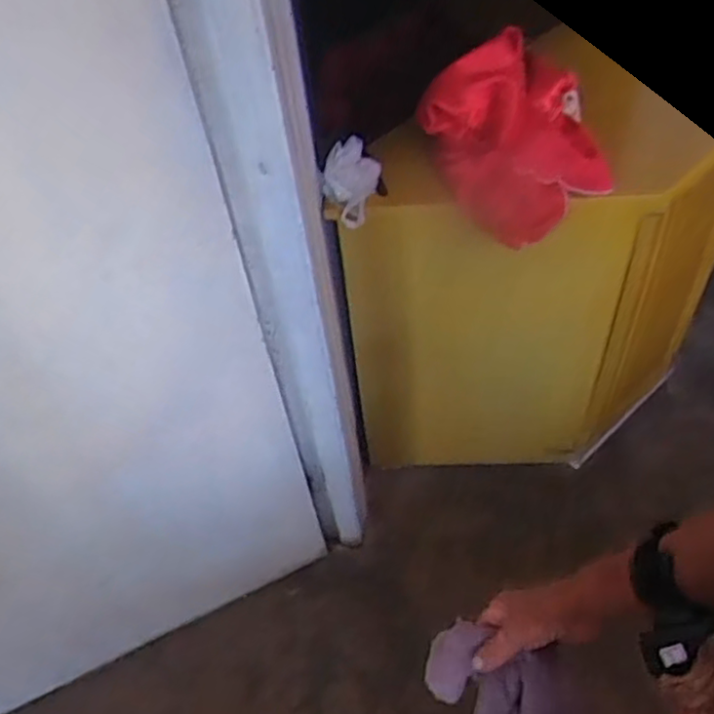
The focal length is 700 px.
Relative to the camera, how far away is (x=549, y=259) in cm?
111.6

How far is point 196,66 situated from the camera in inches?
27.19

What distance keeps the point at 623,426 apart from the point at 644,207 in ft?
2.201

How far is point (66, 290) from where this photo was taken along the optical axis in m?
0.766

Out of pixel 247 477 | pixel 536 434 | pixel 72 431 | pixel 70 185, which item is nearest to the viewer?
pixel 70 185

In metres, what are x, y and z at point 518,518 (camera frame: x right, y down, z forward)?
(0.369, 0.369, 1.597)

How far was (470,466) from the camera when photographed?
61.10 inches

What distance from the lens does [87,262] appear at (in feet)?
2.467

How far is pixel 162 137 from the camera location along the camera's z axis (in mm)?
719

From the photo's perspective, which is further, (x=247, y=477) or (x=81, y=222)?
(x=247, y=477)

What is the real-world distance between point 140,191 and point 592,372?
96.9 centimetres

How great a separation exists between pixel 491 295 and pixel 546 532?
2.305 feet

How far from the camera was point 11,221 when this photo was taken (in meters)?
0.686

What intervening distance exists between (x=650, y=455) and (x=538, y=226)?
830mm

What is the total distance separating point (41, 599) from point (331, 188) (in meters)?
0.792

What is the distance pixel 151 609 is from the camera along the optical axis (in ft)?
4.286

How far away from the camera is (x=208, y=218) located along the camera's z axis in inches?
31.29

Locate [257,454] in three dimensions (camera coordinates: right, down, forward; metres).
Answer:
(-0.165, 0.162, 1.165)

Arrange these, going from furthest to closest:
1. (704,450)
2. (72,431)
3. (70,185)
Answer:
1. (704,450)
2. (72,431)
3. (70,185)

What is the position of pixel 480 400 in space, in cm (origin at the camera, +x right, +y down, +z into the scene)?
(24.8, 8.7, 140.5)

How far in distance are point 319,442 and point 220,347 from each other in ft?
1.069

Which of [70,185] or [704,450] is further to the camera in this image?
[704,450]

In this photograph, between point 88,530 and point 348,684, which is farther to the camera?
point 348,684
